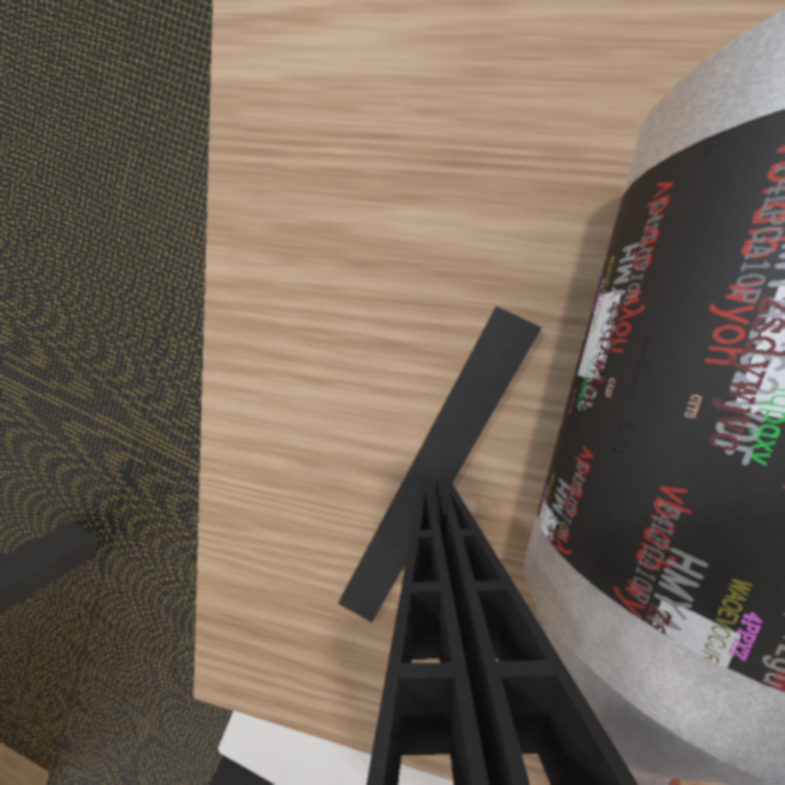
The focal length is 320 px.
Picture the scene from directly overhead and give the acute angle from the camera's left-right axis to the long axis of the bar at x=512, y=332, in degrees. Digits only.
64
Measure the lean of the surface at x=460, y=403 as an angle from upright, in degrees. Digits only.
90
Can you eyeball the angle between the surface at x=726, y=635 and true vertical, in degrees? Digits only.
67
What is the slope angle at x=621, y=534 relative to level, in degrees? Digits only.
52
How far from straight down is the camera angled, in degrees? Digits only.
13
